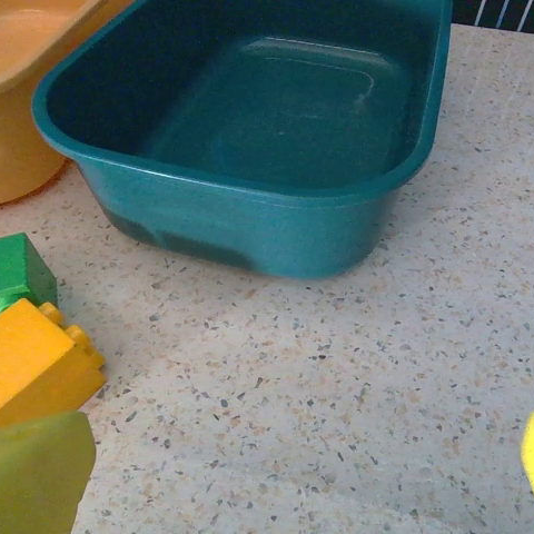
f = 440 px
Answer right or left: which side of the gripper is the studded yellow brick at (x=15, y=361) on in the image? Left
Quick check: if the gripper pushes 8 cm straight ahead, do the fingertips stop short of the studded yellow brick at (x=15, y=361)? No
